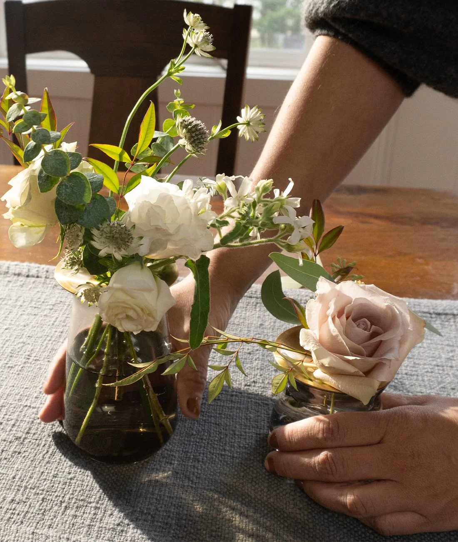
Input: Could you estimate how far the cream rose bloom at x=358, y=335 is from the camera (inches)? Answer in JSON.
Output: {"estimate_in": 22.2}
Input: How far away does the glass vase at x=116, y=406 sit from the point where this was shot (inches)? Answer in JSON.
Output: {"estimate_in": 23.4}
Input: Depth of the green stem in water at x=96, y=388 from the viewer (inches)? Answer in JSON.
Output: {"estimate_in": 23.3}
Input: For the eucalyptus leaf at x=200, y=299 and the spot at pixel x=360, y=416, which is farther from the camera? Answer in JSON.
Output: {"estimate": "spot at pixel x=360, y=416"}
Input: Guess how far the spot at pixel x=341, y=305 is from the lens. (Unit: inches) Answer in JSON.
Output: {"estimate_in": 22.2}
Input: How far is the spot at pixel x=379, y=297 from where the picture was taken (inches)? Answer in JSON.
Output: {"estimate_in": 22.5}
